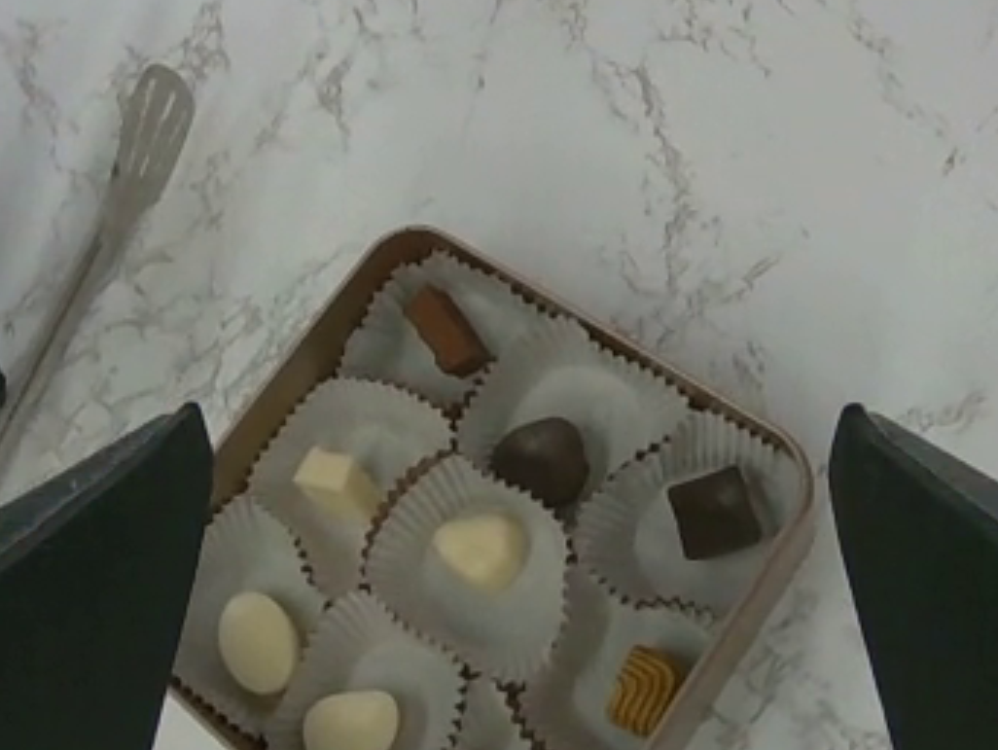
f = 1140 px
**Question:** Suppose the image is cut in two down the middle and only the left piece is saved. Is the part of the tray at (310, 360) in the saved piece?
A. no
B. yes
**Answer:** B

**Question:** After a left-right mirror of this image, would the part of the tray at (310, 360) sit in the left or right half?
A. right
B. left
**Answer:** A

